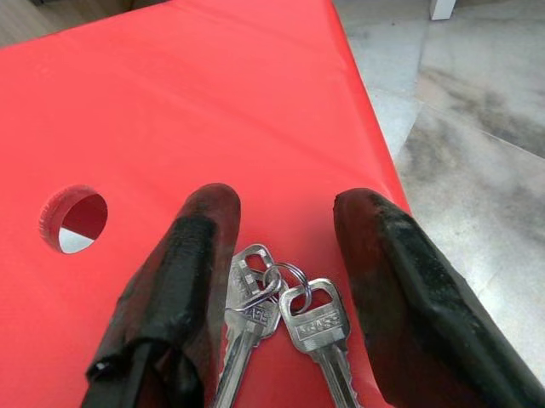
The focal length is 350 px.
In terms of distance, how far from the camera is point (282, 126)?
0.466 ft

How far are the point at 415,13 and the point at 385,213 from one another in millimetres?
897

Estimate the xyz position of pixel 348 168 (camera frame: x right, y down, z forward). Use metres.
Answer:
(0.029, -0.011, 0.126)

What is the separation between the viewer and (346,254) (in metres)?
0.091

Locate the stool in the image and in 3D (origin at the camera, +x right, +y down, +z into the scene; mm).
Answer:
(170, 128), at (-43, -30, 147)

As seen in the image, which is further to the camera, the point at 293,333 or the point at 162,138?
the point at 162,138

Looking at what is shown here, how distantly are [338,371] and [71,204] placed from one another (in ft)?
0.417

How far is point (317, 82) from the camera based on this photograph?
15.1 centimetres

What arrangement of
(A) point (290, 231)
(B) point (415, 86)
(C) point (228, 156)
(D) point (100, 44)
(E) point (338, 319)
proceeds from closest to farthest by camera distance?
(E) point (338, 319)
(A) point (290, 231)
(C) point (228, 156)
(D) point (100, 44)
(B) point (415, 86)

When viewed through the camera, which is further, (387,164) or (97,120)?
(97,120)

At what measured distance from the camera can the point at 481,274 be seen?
0.501 metres

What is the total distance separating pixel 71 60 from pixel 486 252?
0.569 metres

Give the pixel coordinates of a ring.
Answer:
[274, 280]

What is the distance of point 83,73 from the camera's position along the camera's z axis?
17.9 cm

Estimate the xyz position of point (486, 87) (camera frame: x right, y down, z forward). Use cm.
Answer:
(41.8, -21.4, 65.1)

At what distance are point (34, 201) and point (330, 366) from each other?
129 millimetres

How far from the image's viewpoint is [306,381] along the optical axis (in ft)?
0.308

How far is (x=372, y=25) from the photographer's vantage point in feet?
2.610

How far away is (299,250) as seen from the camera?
0.370ft
